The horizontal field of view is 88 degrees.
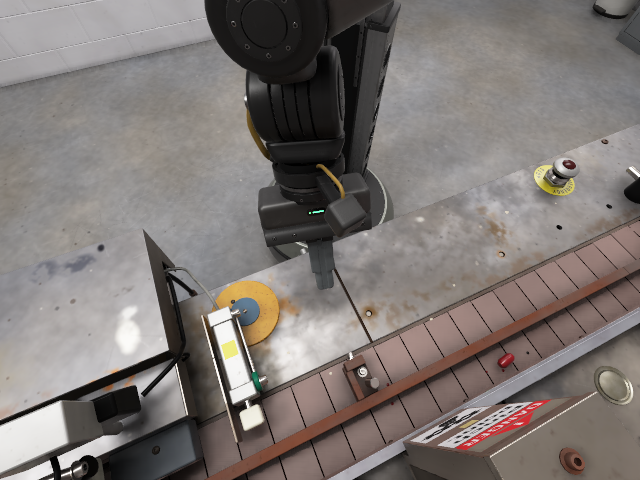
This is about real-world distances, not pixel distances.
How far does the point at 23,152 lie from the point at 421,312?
2231 millimetres

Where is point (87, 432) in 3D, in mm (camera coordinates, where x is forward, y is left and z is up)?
(253, 177, -147)

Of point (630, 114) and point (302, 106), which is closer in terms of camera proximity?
point (302, 106)

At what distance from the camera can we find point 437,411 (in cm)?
39.2

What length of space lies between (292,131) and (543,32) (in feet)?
9.932

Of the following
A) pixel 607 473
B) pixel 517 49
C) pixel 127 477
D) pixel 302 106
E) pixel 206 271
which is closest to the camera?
pixel 607 473

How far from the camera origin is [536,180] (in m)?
0.565

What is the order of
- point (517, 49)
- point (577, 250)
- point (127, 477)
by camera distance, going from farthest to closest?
point (517, 49)
point (577, 250)
point (127, 477)

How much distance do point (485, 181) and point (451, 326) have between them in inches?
59.26

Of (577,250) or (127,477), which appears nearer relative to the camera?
(127,477)

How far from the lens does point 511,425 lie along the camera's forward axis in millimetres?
211

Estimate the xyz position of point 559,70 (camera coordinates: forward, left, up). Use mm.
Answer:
(2183, -1574, 1114)

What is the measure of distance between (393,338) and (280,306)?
15.5cm

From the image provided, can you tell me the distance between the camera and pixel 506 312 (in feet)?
1.484

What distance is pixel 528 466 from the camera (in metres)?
0.174

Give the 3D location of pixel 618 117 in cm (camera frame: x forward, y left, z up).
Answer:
(197.1, -177.1, 72.7)

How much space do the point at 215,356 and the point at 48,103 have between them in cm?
234.1

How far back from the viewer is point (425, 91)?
2.059 meters

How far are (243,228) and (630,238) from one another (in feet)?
4.396

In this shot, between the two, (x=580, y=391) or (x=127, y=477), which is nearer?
(x=127, y=477)

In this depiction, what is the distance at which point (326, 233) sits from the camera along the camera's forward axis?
1.125 ft

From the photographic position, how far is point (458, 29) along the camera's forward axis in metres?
2.400

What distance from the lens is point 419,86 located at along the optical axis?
6.828ft
